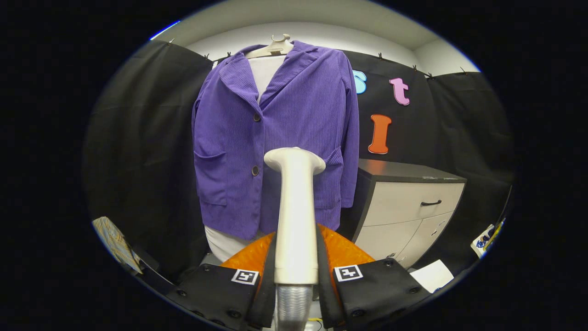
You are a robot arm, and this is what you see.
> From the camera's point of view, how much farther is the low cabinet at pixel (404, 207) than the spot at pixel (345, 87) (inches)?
2.6 inches
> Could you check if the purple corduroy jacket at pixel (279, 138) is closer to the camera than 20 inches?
yes
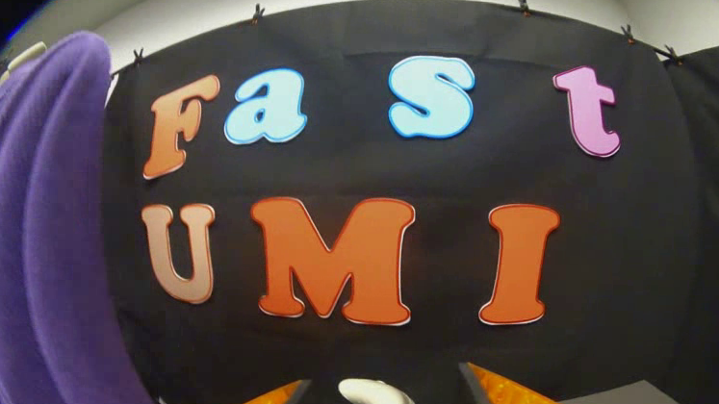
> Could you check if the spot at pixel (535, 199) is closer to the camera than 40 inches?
yes
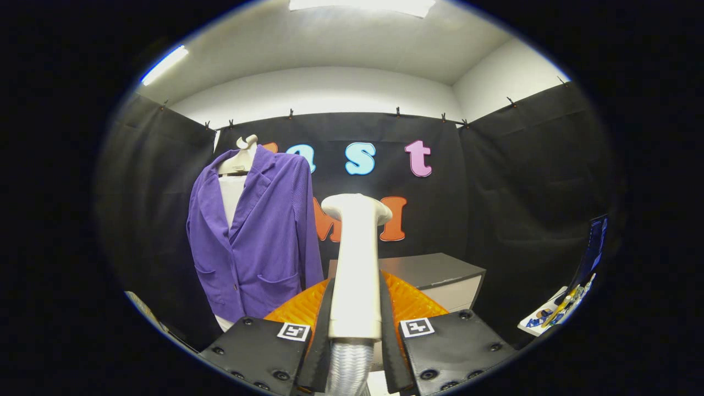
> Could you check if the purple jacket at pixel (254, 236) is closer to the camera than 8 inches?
no
